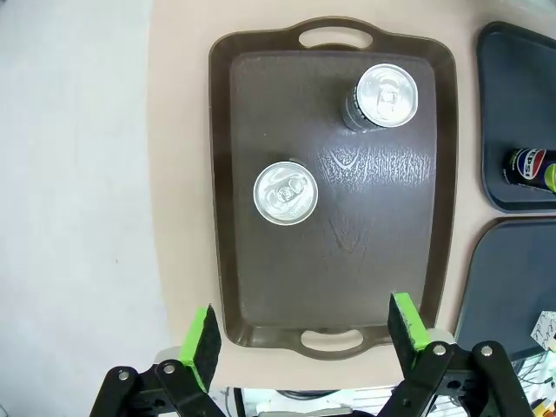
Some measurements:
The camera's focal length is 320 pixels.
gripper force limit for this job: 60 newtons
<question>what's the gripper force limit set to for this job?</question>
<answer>the gripper force limit is 60 newtons.</answer>
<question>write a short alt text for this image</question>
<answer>top-down view of a gripper near a serving tray holding two drink cans.</answer>
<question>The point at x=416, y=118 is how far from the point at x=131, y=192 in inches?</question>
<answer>15.0</answer>
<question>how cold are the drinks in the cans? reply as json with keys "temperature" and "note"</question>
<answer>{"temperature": null, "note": "can't tell the temperature from a photo"}</answer>
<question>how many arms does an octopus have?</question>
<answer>eight arms</answer>
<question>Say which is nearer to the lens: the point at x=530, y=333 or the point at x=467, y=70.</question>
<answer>point at x=467, y=70</answer>
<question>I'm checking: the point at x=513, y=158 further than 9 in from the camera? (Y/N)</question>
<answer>Y</answer>
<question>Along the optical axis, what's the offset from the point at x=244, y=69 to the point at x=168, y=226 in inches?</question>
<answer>2.0</answer>
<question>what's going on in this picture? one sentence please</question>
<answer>a robot gripper with bright green tips is over a table, facing a brown handled tray with two cans standing on it, with darker trays off to the right.</answer>
